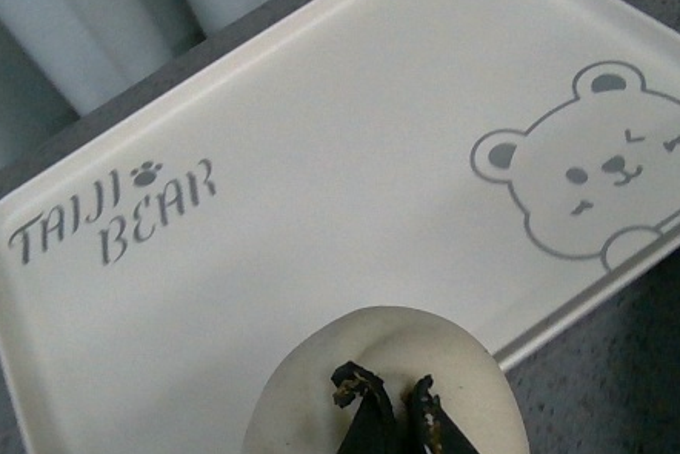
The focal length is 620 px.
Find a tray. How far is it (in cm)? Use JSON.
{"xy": [470, 140], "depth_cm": 32.4}
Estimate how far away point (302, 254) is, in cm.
31.2
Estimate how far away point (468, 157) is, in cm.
31.8
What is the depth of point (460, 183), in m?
0.311
